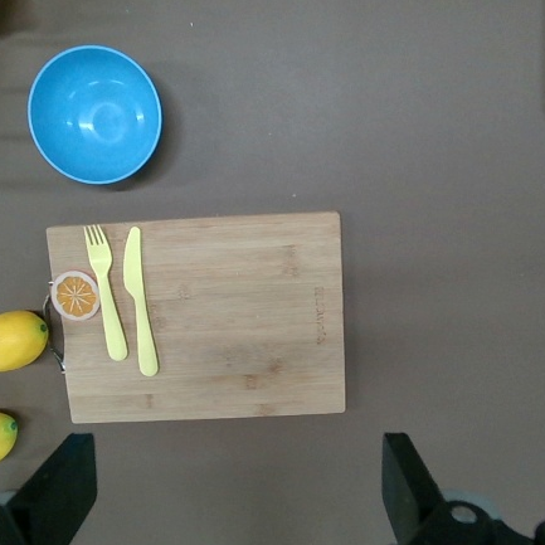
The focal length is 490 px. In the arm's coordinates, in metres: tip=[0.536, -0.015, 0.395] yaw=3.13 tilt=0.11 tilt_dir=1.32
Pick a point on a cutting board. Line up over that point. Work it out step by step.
Cutting board: at (243, 288)
Going straight down, the gripper lands at: (270, 247)
Gap right in the image ≈ -0.032 m
Gap up in the image ≈ -0.046 m
Image right, in the arm's axes = (cos(yaw), sin(yaw)) = (cos(3.13), sin(3.13)) = (-1.000, 0.012)
Image up, in the arm's axes = (-sin(yaw), cos(yaw)) = (-0.012, -1.000)
Move = gap right × image right + gap up × image up = -0.032 × (-1.000, 0.012) + (-0.046) × (-0.012, -1.000) = (0.033, 0.046) m
New position = tip + move = (0.536, -0.015) + (0.033, 0.046) = (0.569, 0.031) m
Distance to move = √(0.033² + 0.046²) = 0.057 m
Lined up before the move (within 0.02 m)? 0.057 ≥ 0.02, so no
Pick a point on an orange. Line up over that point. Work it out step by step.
Orange: at (74, 291)
Going straight down, the gripper lands at: (270, 247)
Gap right in the image ≈ -0.224 m
Gap up in the image ≈ -0.047 m
Image right, in the arm's axes = (cos(yaw), sin(yaw)) = (cos(3.13), sin(3.13)) = (-1.000, 0.012)
Image up, in the arm's axes = (-sin(yaw), cos(yaw)) = (-0.012, -1.000)
Move = gap right × image right + gap up × image up = -0.224 × (-1.000, 0.012) + (-0.047) × (-0.012, -1.000) = (0.225, 0.044) m
New position = tip + move = (0.536, -0.015) + (0.225, 0.044) = (0.761, 0.029) m
Distance to move = √(0.225² + 0.044²) = 0.229 m
Lined up before the move (within 0.02 m)? 0.229 ≥ 0.02, so no
